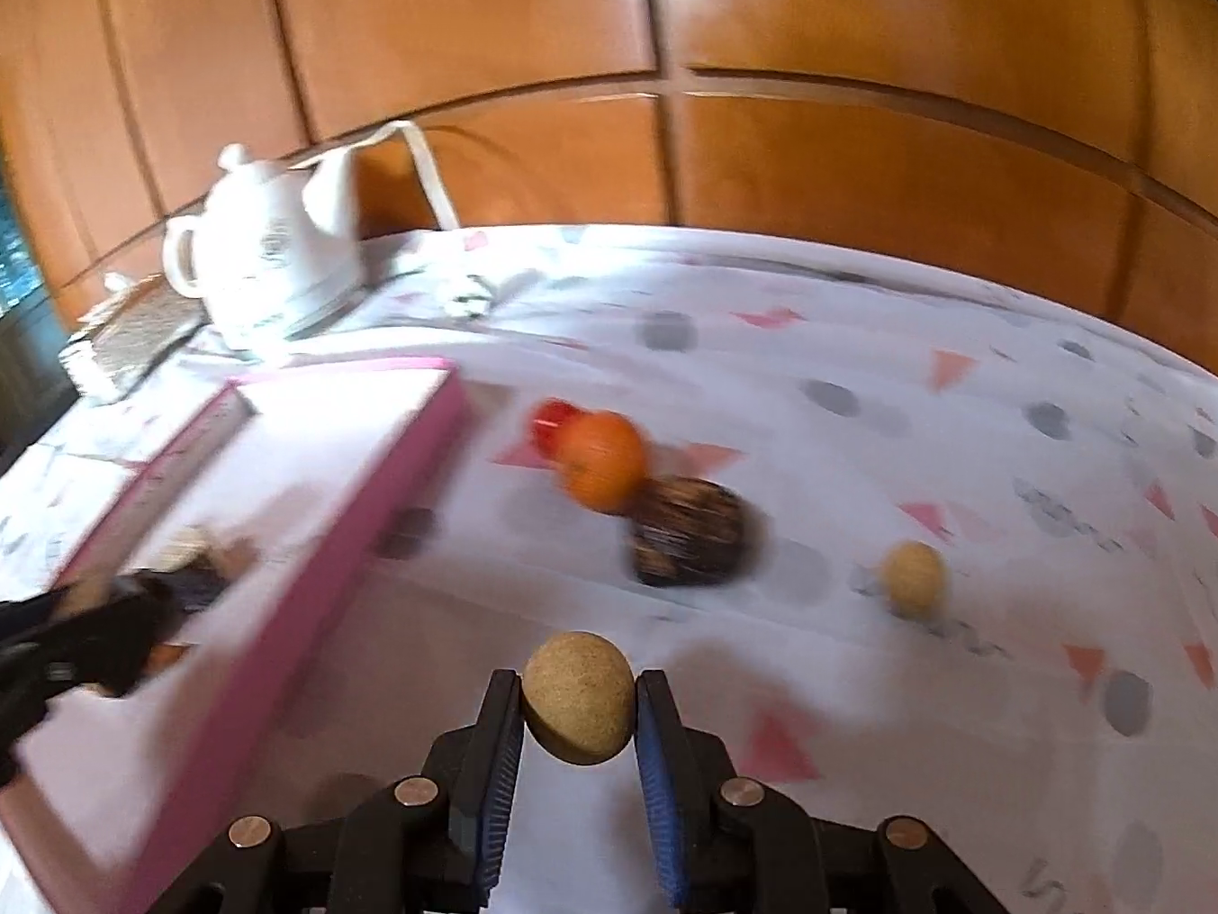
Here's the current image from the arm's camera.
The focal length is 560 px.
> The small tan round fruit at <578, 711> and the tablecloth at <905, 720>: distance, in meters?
0.116 meters.
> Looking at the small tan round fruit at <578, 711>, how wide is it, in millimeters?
23 millimeters.
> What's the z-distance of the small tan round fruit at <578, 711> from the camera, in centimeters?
10.8 centimeters.
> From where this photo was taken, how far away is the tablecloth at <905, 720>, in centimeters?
14.9 centimeters.
